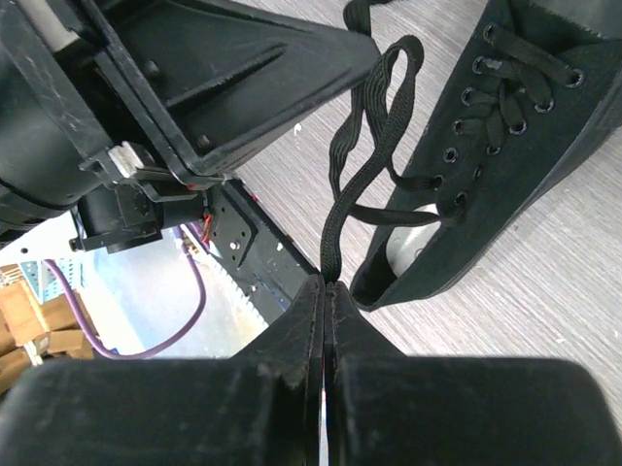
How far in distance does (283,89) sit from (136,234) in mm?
312

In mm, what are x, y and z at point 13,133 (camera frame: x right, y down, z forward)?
(-94, -31, 137)

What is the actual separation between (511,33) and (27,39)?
19.9 centimetres

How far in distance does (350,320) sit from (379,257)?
0.606 ft

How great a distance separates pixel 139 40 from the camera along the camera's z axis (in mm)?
146

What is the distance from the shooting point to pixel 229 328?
0.553 meters

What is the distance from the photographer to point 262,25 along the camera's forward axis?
5.89 inches

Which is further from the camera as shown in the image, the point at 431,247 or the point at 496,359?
the point at 431,247

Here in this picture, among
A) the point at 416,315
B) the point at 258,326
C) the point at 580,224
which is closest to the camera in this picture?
the point at 580,224

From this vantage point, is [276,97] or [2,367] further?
[2,367]

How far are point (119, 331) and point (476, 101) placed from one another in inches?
33.58

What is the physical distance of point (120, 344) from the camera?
0.889 metres

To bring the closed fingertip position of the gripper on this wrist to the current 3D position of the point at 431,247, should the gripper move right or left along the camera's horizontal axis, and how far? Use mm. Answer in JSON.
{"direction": "right", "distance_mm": 66}

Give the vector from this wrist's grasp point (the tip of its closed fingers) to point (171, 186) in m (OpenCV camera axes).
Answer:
(-0.055, -0.034, 0.004)

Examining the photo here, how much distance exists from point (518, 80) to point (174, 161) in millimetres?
172

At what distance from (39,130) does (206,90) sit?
0.176ft

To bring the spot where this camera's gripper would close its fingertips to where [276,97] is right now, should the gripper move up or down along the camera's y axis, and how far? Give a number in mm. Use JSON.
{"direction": "up", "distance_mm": 66}

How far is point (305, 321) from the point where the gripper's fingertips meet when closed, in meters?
0.054

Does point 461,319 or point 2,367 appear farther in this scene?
point 2,367

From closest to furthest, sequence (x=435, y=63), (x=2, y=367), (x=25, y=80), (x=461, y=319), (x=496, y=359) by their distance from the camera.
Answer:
(x=496, y=359) → (x=25, y=80) → (x=435, y=63) → (x=461, y=319) → (x=2, y=367)

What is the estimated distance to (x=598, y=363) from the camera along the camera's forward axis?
9.94 inches

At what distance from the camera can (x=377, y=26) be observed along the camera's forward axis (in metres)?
0.300

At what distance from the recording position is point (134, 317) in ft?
2.586

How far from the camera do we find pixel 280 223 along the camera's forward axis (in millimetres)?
432

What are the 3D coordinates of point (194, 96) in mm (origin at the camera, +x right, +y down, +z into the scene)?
(-38, -45, 141)

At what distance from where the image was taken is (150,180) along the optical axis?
0.137 metres

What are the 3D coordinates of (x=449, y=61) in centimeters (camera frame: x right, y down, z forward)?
(9.1, -11.3, 27.0)
